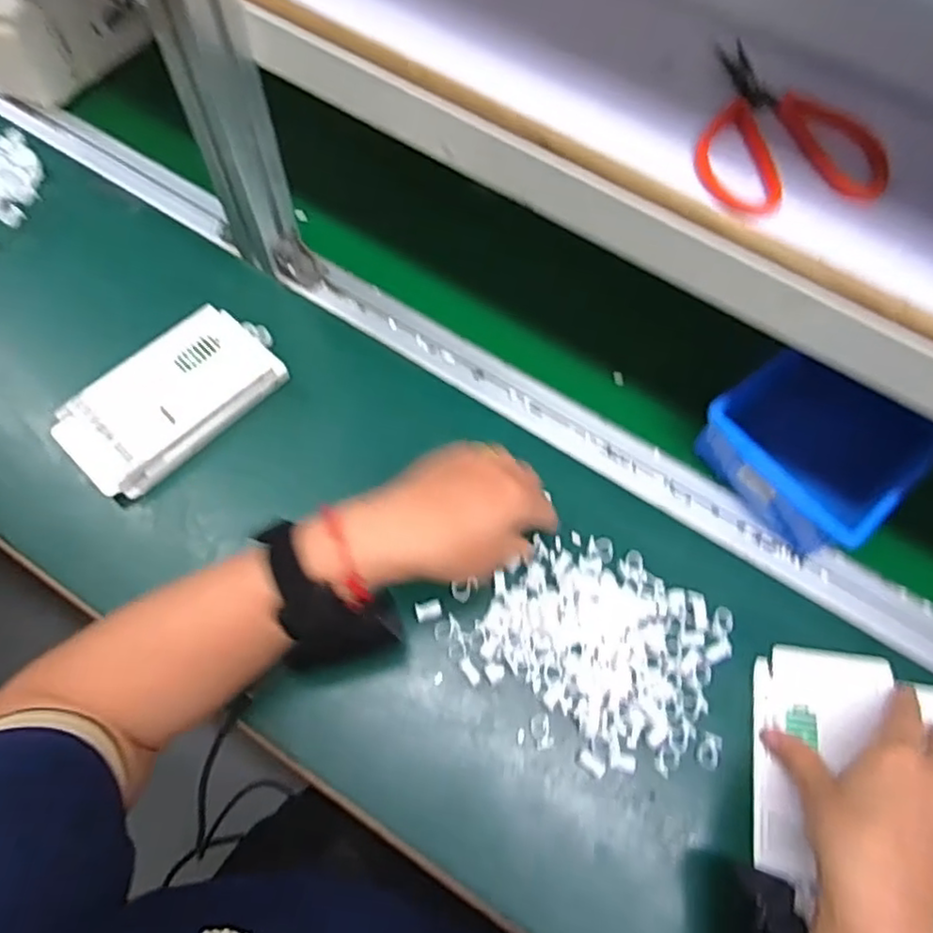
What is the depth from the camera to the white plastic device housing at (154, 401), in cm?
52.4
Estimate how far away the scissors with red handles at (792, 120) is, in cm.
36.5
